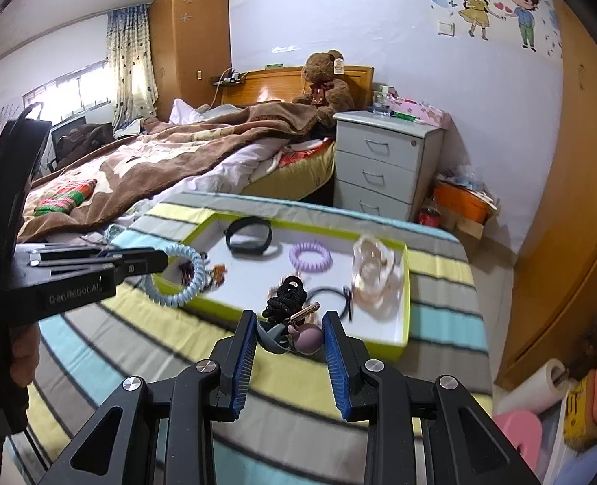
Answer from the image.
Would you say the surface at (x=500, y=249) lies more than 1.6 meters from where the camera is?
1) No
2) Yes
1)
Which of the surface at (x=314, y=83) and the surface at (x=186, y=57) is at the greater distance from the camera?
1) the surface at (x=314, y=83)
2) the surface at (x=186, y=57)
2)
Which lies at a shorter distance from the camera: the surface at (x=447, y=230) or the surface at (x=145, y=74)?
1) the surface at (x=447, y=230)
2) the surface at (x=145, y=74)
1)
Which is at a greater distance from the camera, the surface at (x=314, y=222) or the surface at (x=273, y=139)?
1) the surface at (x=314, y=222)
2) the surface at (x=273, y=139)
2)
